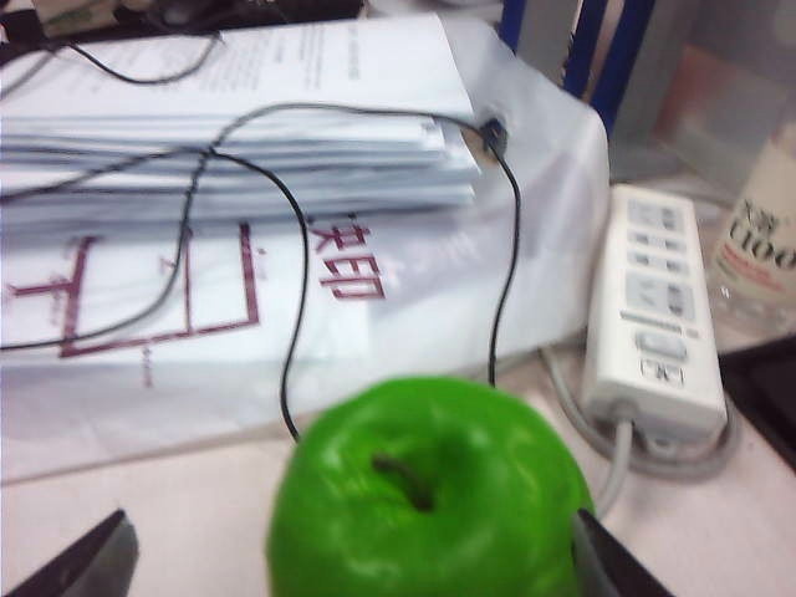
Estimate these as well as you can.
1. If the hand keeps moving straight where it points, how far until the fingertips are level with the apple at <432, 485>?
2.4 centimeters
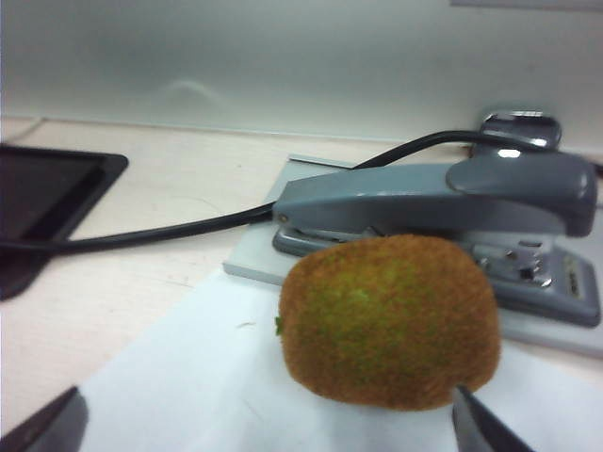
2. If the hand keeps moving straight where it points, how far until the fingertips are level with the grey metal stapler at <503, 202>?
6.8 centimeters
